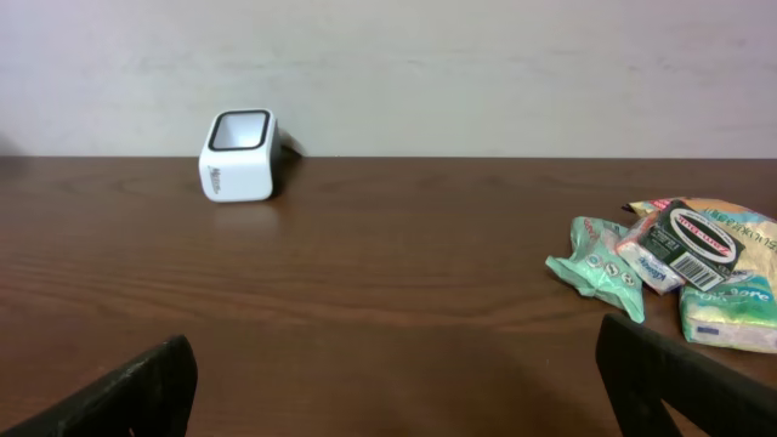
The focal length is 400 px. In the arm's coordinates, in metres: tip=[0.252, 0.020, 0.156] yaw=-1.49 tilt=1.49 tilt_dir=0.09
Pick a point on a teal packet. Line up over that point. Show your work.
Teal packet: pixel (595, 268)
Going straight down, the gripper lands: below the picture
Gap right in the picture ≈ 0.173 m
Gap up in the picture ≈ 0.206 m
Picture right, in the arm's axes = (cos(yaw), sin(yaw)) = (cos(-1.49), sin(-1.49)) = (0.081, -0.997)
Picture up, in the arm's axes = (-sin(yaw), cos(yaw)) = (0.997, 0.081)
Move = gap right × picture right + gap up × picture up = 0.173 × (0.081, -0.997) + 0.206 × (0.997, 0.081) = (0.219, -0.156) m
New position = tip + move = (0.252, 0.020) + (0.219, -0.156) = (0.471, -0.136) m
Distance to move = √(0.219² + (-0.156)²) = 0.269 m
Lined up to begin with (within 0.02 m)? 0.269 ≥ 0.02, so no
